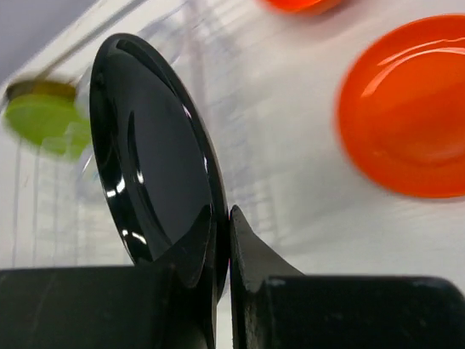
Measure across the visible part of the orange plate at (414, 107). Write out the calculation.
Actual size ≈ 14.9 cm
Edge pixels: (413, 21), (413, 196)
Size in the image = 196 − 21 = 175 px
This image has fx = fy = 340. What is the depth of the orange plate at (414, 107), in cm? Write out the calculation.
Distance from the camera = focal length × actual size ÷ size in the image = 340 × 14.9 ÷ 175 = 28.9 cm
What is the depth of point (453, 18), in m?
0.266
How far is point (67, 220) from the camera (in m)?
0.551
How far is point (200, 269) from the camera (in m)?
0.080
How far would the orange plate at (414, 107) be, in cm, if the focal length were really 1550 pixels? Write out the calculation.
Distance from the camera = focal length × actual size ÷ size in the image = 1550 × 14.9 ÷ 175 = 132.0 cm
